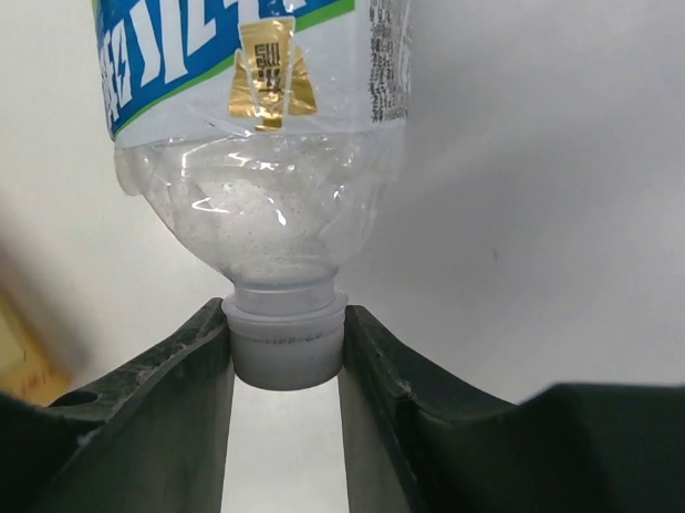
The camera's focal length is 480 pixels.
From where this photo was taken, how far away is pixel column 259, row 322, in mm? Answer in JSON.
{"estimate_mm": 110}
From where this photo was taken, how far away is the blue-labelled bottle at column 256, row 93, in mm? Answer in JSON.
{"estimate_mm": 84}
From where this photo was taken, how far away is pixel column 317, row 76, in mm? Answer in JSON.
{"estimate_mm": 84}
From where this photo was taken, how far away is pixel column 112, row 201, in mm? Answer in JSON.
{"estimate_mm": 188}
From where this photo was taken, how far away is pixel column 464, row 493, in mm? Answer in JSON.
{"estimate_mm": 52}
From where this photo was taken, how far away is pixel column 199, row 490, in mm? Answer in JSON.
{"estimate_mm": 89}
